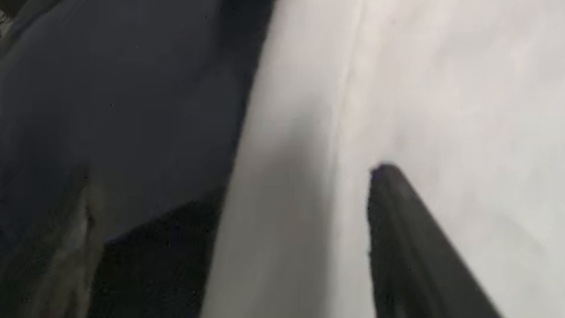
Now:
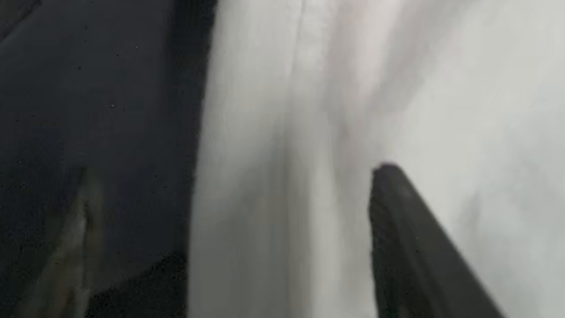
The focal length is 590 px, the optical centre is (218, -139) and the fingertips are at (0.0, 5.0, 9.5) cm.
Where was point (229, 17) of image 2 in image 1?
[290, 9]
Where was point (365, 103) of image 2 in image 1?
[409, 114]
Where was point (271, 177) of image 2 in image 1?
[309, 171]
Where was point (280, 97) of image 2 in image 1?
[331, 94]
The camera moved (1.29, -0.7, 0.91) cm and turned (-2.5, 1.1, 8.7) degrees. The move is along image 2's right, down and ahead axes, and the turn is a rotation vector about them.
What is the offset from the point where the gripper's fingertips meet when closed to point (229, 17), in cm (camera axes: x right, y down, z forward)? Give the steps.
In image 1: (290, 9)
Lens distortion: small
Without the rotation = (290, 9) rotated by (2.5, -1.1, -8.7) degrees = (297, -30)
Parallax in x = 297 - 229 = 68 px
Pixels from centre = 297 - 218 = 79 px
Depth = (focal length * move right - pixels from centre * move ahead) / parallax = (590 * 1.29 - 79 * 0.91) / 68 = (761.1 - 71.89) / 68 = 689.21 / 68 = 10.1 cm
Right of the camera: about 0.2 cm
Down from the camera: about 2.5 cm
Offset = (right, down, depth) - fingertips = (0.2, 2.5, 10.1) - (0.0, 5.0, 9.5) = (0.2, -2.5, 0.6) cm
Between the fingers? no
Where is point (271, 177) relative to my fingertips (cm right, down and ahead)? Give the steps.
In image 1: (309, 171)
Lens distortion: small
Without the rotation = (309, 171) rotated by (2.5, -1.1, -8.7) degrees = (338, 122)
Parallax in x = 338 - 271 = 67 px
Pixels from centre = 338 - 218 = 120 px
Depth = (focal length * move right - pixels from centre * move ahead) / parallax = (590 * 1.29 - 120 * 0.91) / 67 = (761.1 - 109.2) / 67 = 651.9 / 67 = 9.7 cm
Right of the camera: about 0.9 cm
Down from the camera: about 4.9 cm
Offset = (right, down, depth) - fingertips = (0.9, 4.9, 9.7) - (0.0, 5.0, 9.5) = (0.9, -0.1, 0.2) cm
Between the fingers? yes
